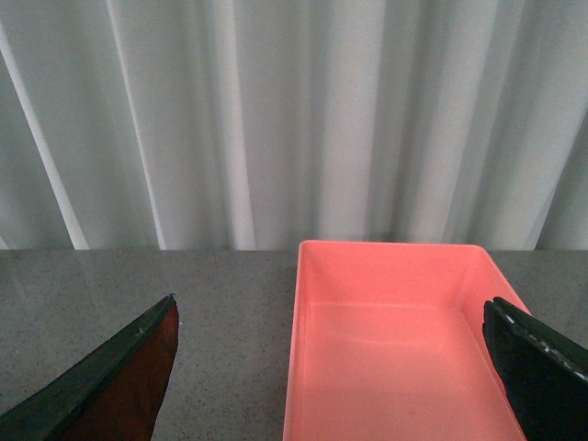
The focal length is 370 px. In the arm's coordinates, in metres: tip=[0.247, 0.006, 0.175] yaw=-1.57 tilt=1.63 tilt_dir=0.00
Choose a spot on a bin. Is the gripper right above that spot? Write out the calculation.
Bin: pixel (395, 357)
Where the gripper would land: below the image
Error right in the image: about 0.111 m
Error up in the image: about 0.253 m
Image right, in the arm's axes = (cos(yaw), sin(yaw)) = (cos(-1.57), sin(-1.57)) = (0.001, -1.000)
Image up, in the arm's axes = (-sin(yaw), cos(yaw)) = (1.000, 0.001)
Move = error right * image right + error up * image up = 0.111 * (0.001, -1.000) + 0.253 * (1.000, 0.001) = (0.253, -0.111) m
Goal = tip + move = (0.247, 0.006) + (0.253, -0.111) = (0.500, -0.105) m
Length of the move = sqrt(0.253^2 + (-0.111)^2) = 0.276 m
Lined up (within 0.02 m)? 0.276 >= 0.02, so no
